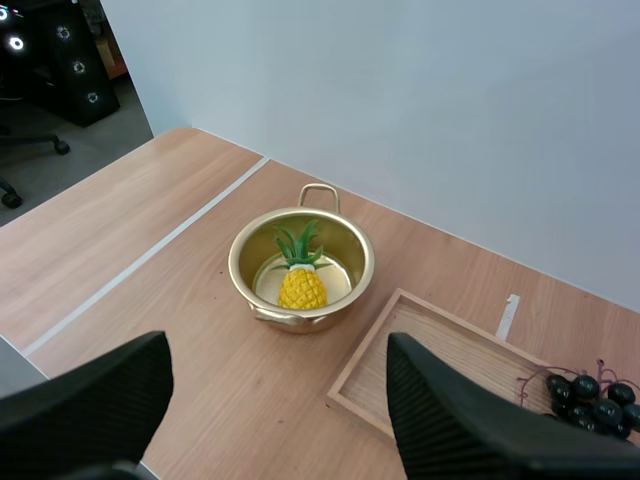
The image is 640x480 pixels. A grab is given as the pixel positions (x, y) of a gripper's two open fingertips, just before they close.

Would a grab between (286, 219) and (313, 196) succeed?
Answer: No

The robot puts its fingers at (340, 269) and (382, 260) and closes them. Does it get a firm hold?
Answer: Yes

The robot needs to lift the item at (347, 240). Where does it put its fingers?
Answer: [[224, 293], [292, 268]]

